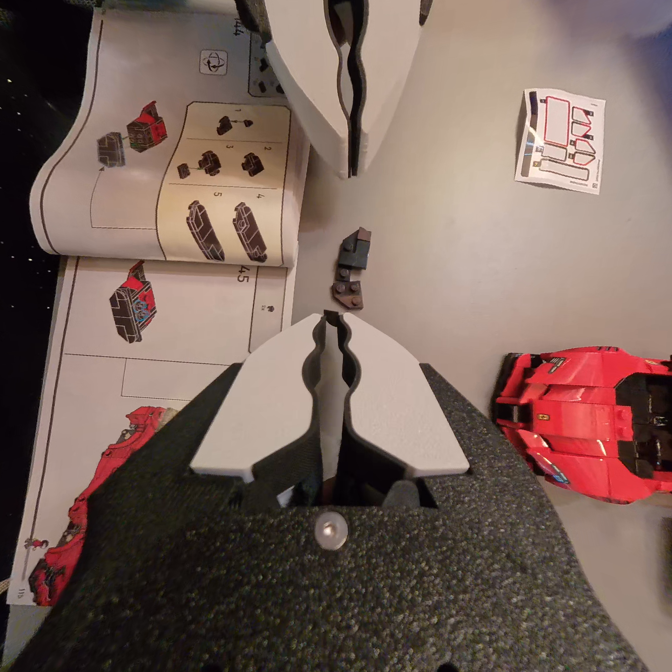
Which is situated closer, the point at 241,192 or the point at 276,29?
the point at 276,29

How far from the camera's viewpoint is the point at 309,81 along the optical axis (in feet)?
0.36

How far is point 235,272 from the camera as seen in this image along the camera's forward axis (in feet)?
0.53

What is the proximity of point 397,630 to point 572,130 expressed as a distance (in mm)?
261

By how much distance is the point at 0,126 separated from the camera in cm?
15.9

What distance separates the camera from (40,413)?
148 millimetres

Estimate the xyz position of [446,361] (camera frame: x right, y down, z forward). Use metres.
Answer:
(0.063, 0.014, 0.160)

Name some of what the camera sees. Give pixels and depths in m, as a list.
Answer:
- car (589,425): 0.131 m

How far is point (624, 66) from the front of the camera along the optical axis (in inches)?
7.30

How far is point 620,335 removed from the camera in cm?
16.4

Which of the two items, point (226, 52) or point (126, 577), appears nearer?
point (126, 577)

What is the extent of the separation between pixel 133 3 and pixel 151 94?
0.07 m

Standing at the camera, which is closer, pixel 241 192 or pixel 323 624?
pixel 323 624

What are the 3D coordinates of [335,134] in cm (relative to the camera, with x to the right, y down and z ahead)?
(0.0, -8.8, 12.3)

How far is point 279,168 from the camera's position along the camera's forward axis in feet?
0.51

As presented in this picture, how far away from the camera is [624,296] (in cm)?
16.7

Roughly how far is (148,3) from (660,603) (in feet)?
1.49

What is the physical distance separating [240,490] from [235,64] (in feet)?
0.77
